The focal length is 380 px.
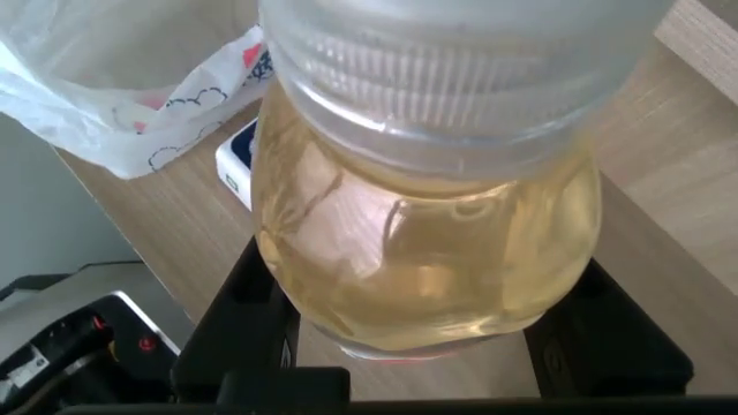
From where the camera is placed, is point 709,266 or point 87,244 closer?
point 709,266

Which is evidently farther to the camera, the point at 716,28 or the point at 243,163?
the point at 243,163

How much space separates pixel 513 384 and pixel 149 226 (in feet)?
1.25

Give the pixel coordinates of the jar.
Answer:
(427, 231)

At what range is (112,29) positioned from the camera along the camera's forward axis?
39.3 cm

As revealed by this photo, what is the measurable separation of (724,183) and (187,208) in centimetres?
54.8

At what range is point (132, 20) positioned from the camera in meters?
0.41

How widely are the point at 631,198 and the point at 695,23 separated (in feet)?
1.05

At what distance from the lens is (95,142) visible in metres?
0.32

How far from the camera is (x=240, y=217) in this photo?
37.7 cm

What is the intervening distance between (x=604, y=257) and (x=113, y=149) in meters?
0.53

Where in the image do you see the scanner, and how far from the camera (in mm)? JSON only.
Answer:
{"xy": [236, 161], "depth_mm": 332}

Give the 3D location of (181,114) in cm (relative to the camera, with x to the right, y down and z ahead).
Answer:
(-15.6, -7.6, 31.3)

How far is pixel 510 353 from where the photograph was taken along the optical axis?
376 mm

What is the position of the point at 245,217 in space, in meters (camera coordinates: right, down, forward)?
(-0.123, 0.012, 0.377)

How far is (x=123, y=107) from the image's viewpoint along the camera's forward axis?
289 mm

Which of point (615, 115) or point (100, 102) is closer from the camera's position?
point (100, 102)

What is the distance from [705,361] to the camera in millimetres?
419

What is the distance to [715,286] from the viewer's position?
455 millimetres
